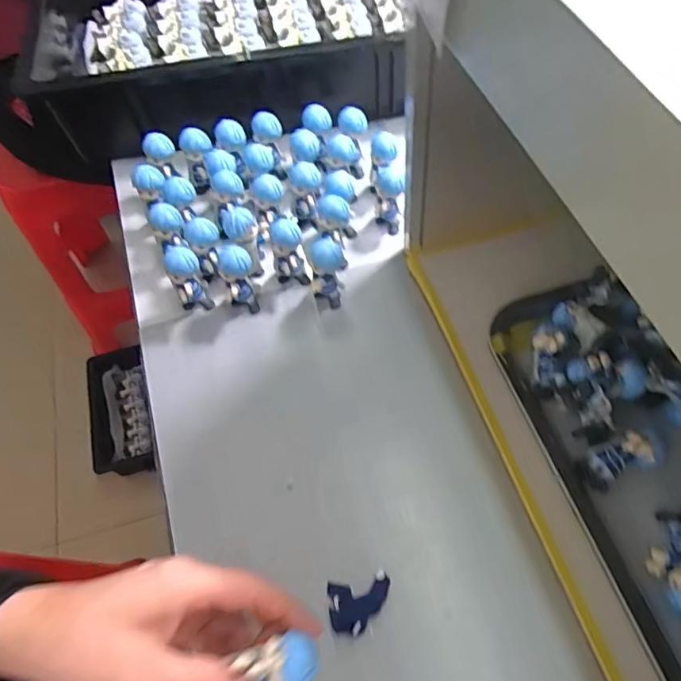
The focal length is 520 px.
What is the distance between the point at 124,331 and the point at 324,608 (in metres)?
1.129

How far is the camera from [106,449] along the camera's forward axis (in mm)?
1271

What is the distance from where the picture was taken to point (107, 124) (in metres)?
0.579

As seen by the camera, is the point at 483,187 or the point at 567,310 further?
the point at 483,187

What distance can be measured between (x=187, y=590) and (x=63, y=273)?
1223mm

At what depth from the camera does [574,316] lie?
407mm

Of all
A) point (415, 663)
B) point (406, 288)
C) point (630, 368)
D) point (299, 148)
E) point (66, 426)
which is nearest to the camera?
point (415, 663)

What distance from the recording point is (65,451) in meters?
1.710

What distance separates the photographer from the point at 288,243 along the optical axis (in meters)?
0.456

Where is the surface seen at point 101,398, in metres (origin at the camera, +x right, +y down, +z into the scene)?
(-0.573, 0.147, 1.288)

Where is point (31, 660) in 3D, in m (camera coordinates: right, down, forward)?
(-0.129, 0.135, 0.211)

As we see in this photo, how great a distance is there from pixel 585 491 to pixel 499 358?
4.58 inches

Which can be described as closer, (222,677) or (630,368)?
(222,677)

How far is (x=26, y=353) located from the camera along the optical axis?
1.703m

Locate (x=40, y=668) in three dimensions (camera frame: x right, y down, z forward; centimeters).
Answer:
(-12.5, 13.8, 21.0)

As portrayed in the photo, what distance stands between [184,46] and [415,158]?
1.343 ft

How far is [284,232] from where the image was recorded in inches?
17.77

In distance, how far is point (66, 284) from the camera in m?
1.295

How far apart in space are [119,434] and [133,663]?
45.26 inches

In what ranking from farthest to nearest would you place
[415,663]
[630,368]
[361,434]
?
[361,434] > [630,368] > [415,663]

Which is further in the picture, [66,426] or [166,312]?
[66,426]

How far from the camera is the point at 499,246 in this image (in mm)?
469

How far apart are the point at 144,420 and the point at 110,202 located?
49.1cm
